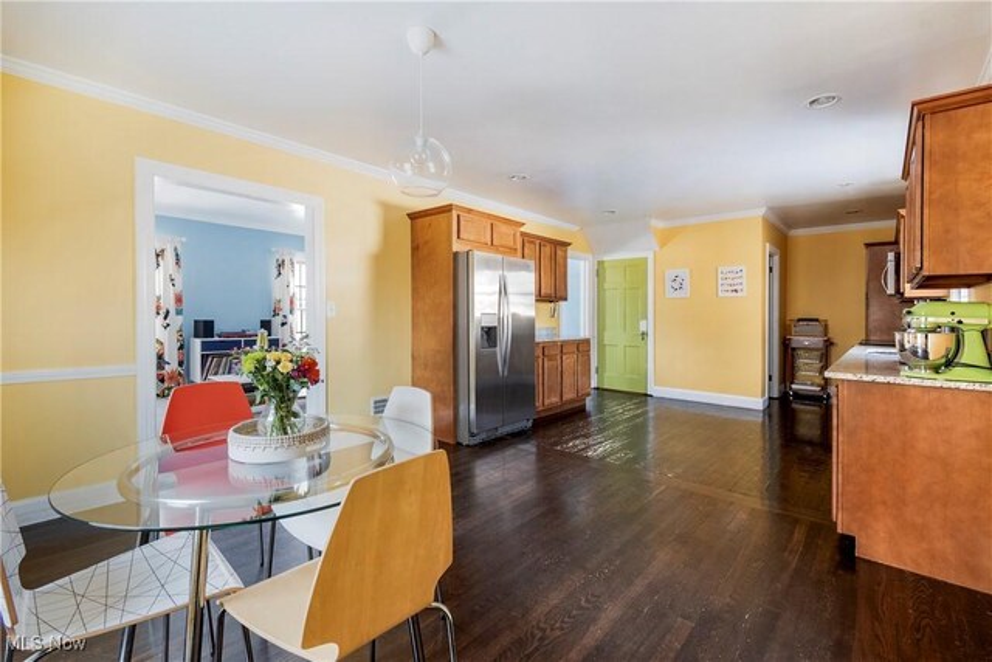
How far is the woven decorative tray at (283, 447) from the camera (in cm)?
166.6
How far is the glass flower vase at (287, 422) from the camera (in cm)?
175.9
